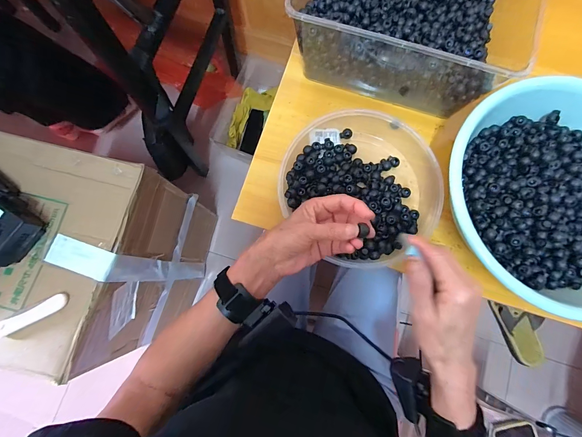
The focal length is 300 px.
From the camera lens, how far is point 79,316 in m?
0.446

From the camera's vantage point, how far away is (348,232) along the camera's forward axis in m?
0.310

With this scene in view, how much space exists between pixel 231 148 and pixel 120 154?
317 millimetres

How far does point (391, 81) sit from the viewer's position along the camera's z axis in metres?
0.429

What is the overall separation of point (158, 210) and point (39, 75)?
558 millimetres

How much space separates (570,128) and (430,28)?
0.251m

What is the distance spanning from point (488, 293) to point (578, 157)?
1.895 feet

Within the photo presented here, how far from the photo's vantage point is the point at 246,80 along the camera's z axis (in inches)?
41.58

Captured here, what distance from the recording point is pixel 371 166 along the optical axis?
1.491 ft

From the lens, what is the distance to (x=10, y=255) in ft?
1.455

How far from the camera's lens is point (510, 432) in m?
0.564

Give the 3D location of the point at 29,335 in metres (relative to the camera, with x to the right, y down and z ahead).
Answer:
(-0.366, 0.163, 0.439)

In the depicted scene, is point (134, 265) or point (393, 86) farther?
point (134, 265)

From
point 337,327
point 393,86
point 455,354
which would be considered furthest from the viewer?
point 337,327

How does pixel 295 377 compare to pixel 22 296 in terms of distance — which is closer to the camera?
pixel 295 377

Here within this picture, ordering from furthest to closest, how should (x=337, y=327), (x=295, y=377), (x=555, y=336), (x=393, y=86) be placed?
(x=555, y=336) > (x=337, y=327) > (x=393, y=86) > (x=295, y=377)

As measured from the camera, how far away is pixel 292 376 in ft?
1.206

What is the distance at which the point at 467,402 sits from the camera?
0.948 feet

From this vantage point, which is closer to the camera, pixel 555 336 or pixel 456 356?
pixel 456 356

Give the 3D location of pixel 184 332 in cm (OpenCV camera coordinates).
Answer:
(-11.5, 12.2, 33.6)

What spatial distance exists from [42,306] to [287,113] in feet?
1.510

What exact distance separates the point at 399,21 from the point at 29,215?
0.627 m

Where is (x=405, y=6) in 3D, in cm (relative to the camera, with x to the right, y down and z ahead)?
(17.7, -32.6, 45.0)
